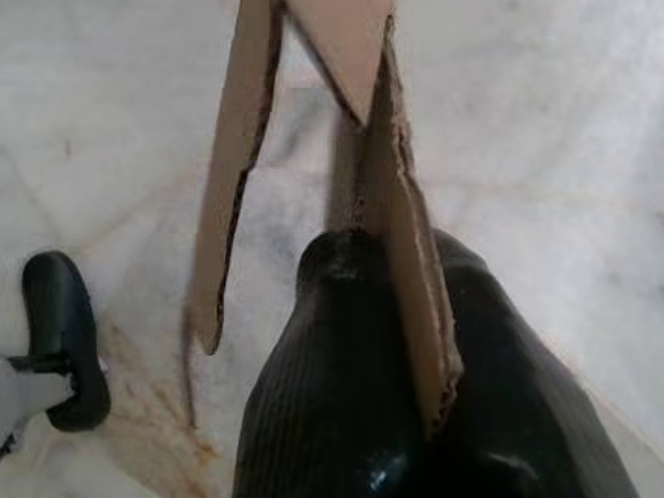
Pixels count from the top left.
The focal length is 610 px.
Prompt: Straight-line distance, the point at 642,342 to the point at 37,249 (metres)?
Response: approx. 0.687 metres

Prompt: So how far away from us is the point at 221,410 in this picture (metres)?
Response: approx. 0.703 metres

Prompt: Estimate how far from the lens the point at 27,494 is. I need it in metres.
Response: approx. 0.710 metres

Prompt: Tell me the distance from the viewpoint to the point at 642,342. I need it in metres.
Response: approx. 0.676 metres

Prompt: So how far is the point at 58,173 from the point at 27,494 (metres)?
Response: approx. 0.374 metres

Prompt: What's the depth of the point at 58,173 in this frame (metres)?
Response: approx. 0.714 metres

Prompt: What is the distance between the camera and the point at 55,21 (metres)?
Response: approx. 0.715 metres

